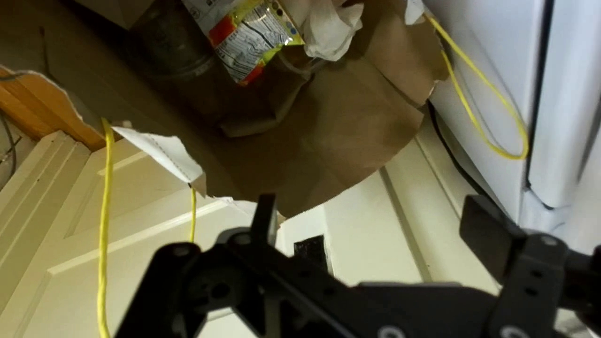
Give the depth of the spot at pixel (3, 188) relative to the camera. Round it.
1.02 metres
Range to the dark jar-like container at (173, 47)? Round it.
0.37 metres
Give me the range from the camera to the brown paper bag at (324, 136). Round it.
0.44 metres
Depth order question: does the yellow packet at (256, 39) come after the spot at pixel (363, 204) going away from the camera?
no
